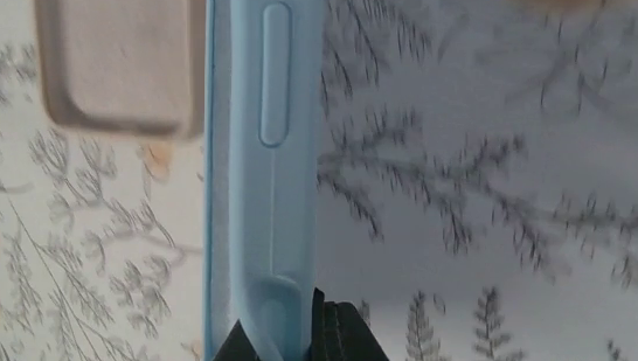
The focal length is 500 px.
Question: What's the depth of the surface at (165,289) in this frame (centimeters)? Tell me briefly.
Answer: About 19.3 centimetres from the camera.

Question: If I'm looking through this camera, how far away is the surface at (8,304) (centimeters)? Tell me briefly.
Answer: 24.6 centimetres or so.

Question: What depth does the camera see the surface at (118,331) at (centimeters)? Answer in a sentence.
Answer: I'd estimate 21.1 centimetres.

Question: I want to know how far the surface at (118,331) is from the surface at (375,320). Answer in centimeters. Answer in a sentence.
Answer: That's roughly 11.8 centimetres.

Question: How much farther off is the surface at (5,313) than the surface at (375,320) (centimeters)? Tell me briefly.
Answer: By about 9.4 centimetres.

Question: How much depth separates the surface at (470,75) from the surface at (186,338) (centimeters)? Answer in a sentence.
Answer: The gap is 6.6 centimetres.

